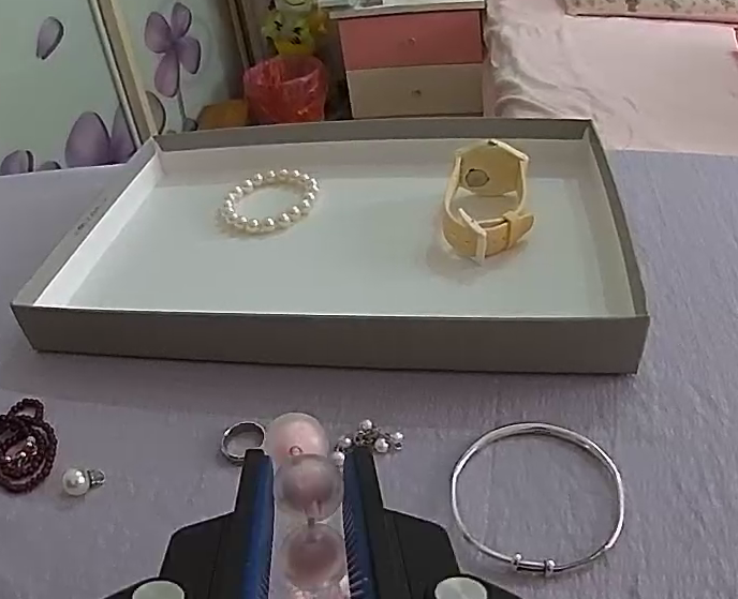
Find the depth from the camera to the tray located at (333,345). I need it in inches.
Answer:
About 12.0 in.
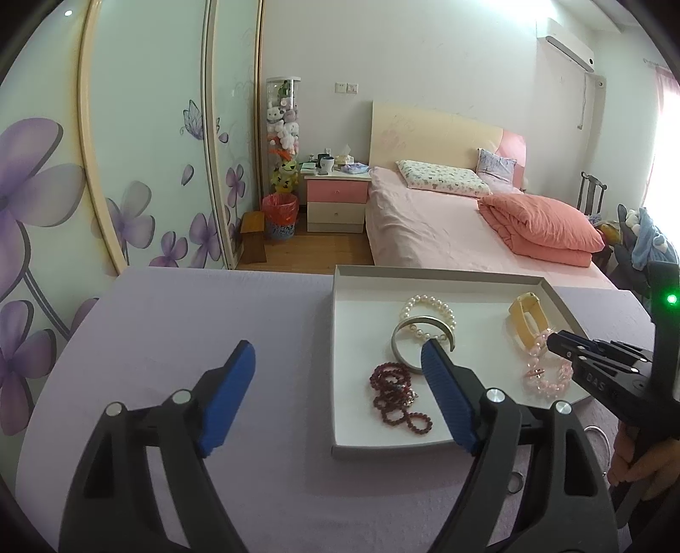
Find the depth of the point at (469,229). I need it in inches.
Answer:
About 47.8 in.
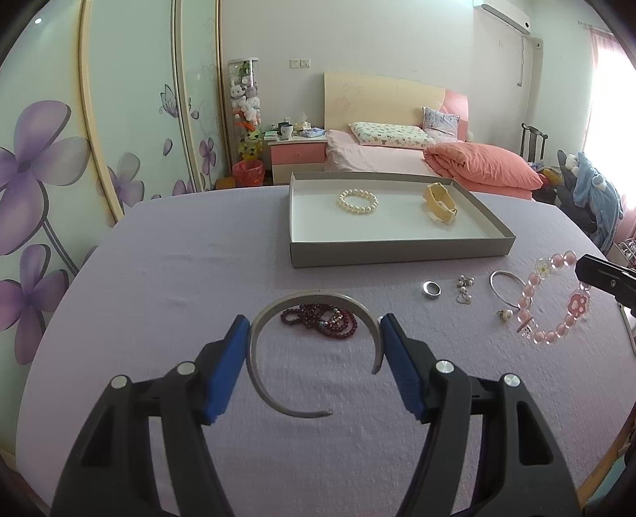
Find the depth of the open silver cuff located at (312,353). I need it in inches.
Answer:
About 7.9 in.
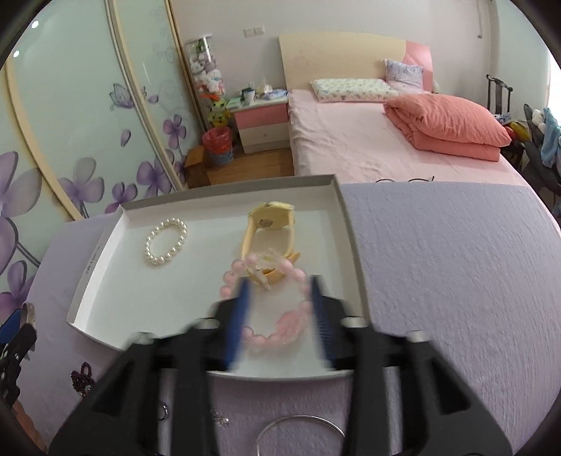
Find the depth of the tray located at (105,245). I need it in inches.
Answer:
About 9.5 in.
